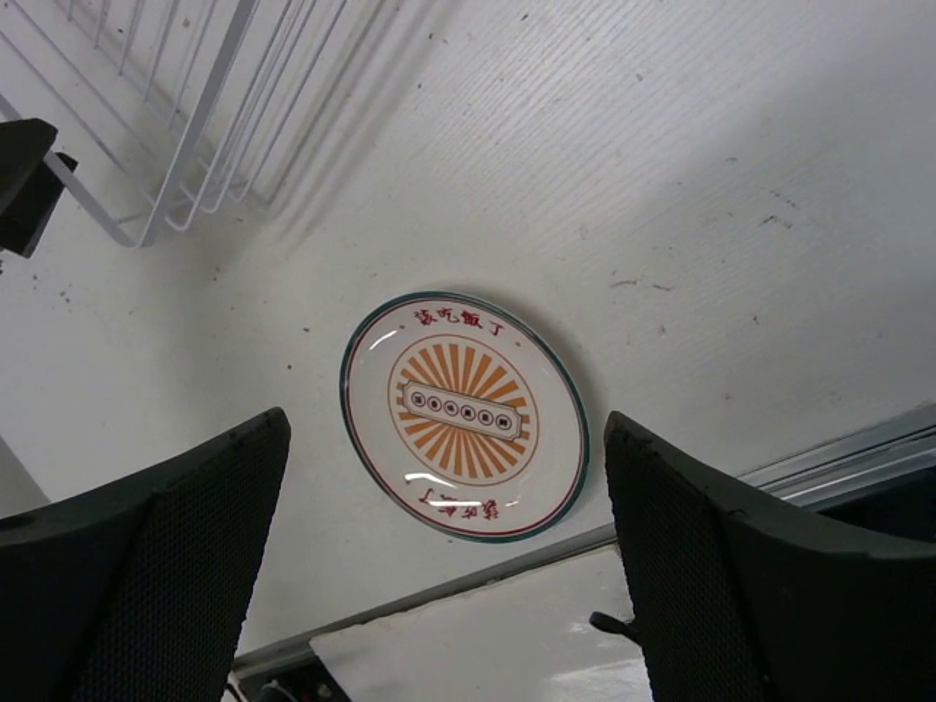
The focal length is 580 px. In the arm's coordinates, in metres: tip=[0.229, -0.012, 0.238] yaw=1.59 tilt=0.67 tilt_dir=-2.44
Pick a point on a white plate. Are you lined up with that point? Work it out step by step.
White plate: at (462, 410)
Spot straight below the gripper: (633, 259)
Gap right in the image ≈ -0.109 m
Gap up in the image ≈ -0.122 m
Image right, in the arm's axes = (cos(yaw), sin(yaw)) = (cos(1.59), sin(1.59)) = (-0.019, 1.000)
Image up, in the arm's axes = (-sin(yaw), cos(yaw)) = (-1.000, -0.019)
Move = gap right · image right + gap up · image up = -0.109 · (-0.019, 1.000) + (-0.122) · (-1.000, -0.019) = (0.124, -0.107) m
New position = tip + move = (0.229, -0.012) + (0.124, -0.107) = (0.353, -0.119) m
Distance to move = √(0.124² + (-0.107)²) = 0.164 m
Lined up (within 0.02 m)? 0.164 ≥ 0.02, so no
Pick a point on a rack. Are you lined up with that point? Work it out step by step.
Rack: at (183, 94)
Spot straight below the gripper: (633, 259)
Gap right in the image ≈ -0.356 m
Gap up in the image ≈ 0.096 m
Image right, in the arm's axes = (cos(yaw), sin(yaw)) = (cos(1.59), sin(1.59)) = (-0.019, 1.000)
Image up, in the arm's axes = (-sin(yaw), cos(yaw)) = (-1.000, -0.019)
Move = gap right · image right + gap up · image up = -0.356 · (-0.019, 1.000) + 0.096 · (-1.000, -0.019) = (-0.089, -0.358) m
New position = tip + move = (0.229, -0.012) + (-0.089, -0.358) = (0.140, -0.370) m
Distance to move = √((-0.089)² + (-0.358)²) = 0.369 m
Lined up (within 0.02 m)? 0.369 ≥ 0.02, so no
